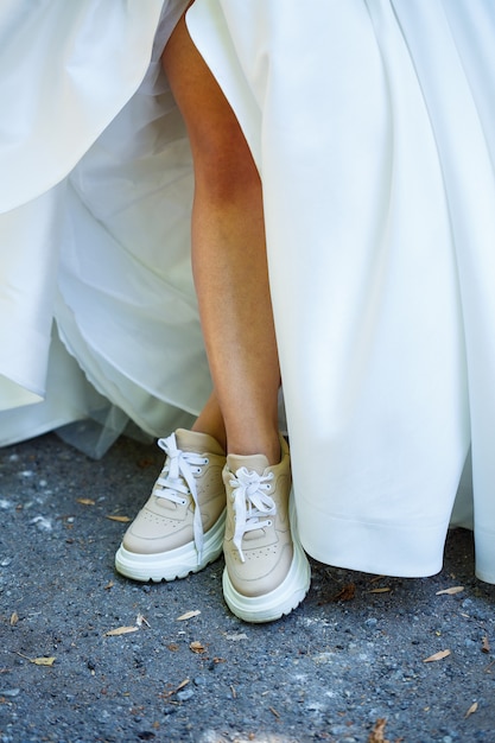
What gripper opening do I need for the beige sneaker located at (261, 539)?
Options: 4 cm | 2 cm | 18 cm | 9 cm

9 cm

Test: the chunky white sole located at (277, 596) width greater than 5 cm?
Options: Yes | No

Yes

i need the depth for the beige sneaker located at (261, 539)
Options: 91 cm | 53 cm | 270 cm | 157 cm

157 cm

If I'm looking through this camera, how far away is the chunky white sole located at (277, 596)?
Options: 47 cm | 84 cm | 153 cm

153 cm

